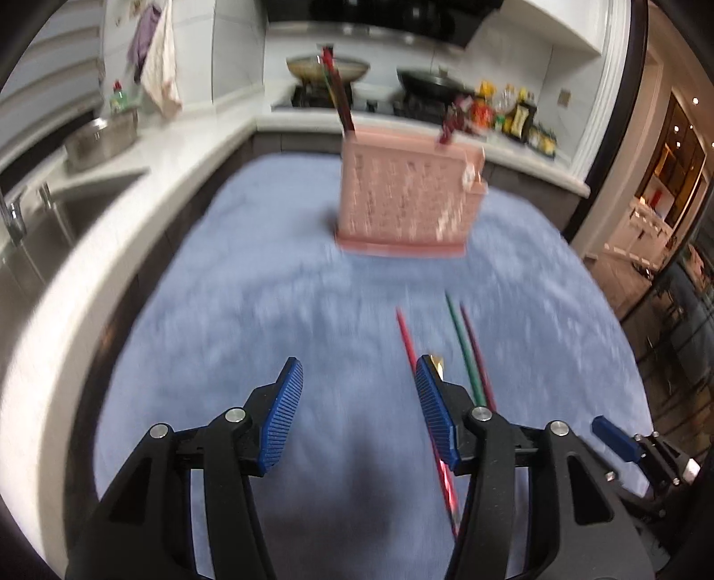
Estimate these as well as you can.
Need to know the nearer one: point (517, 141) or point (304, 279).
Point (304, 279)
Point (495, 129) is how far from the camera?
Roughly 1.042 metres
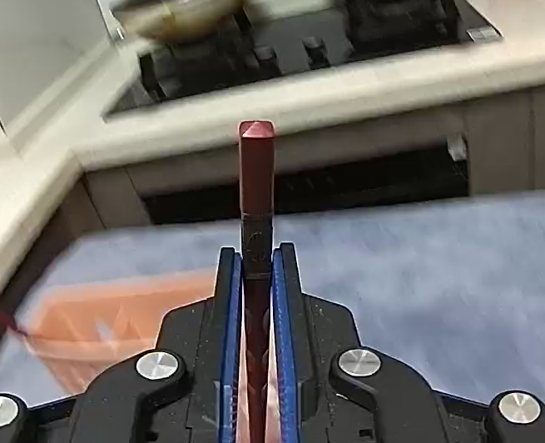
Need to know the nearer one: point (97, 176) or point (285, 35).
Point (97, 176)
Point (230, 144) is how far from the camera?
Roughly 0.853 metres
